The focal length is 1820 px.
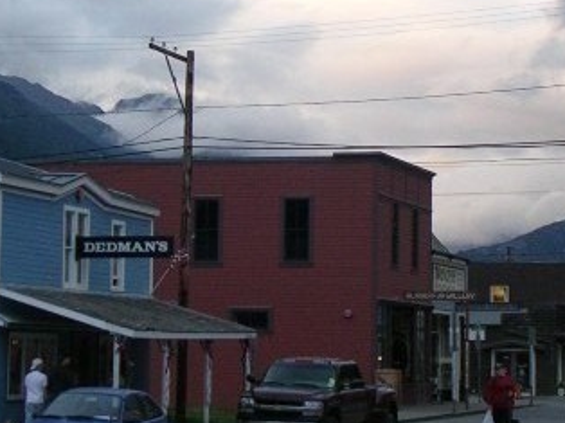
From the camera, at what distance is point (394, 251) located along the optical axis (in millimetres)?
62851

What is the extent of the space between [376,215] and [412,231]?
522 centimetres

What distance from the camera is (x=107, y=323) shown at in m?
36.8

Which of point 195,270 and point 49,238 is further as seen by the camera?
point 195,270

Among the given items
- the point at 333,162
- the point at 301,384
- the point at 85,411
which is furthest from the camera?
the point at 333,162

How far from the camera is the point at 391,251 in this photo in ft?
205

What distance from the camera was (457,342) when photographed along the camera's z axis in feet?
231

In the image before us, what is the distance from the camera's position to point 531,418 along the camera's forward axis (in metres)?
57.3

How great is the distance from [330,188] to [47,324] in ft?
74.6

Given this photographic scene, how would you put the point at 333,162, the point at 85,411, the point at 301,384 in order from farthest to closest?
1. the point at 333,162
2. the point at 301,384
3. the point at 85,411

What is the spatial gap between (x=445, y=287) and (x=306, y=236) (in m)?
12.9

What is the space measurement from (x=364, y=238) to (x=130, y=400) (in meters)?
31.4

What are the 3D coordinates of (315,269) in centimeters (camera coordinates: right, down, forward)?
(110, 190, 6059)

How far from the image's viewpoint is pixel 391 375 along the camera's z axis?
196 ft

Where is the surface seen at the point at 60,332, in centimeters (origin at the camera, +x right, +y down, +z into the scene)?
(-498, 269, 4109)

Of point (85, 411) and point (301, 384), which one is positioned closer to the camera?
point (85, 411)

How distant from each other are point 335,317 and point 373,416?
2110 cm

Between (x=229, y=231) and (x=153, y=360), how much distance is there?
11.5 m

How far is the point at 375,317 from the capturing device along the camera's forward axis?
2371 inches

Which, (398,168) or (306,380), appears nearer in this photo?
(306,380)

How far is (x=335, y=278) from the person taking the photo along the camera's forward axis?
2380 inches

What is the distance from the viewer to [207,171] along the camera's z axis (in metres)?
61.7

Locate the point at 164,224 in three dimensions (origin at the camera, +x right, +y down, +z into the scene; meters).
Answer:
(-4.01, 0.43, 62.25)
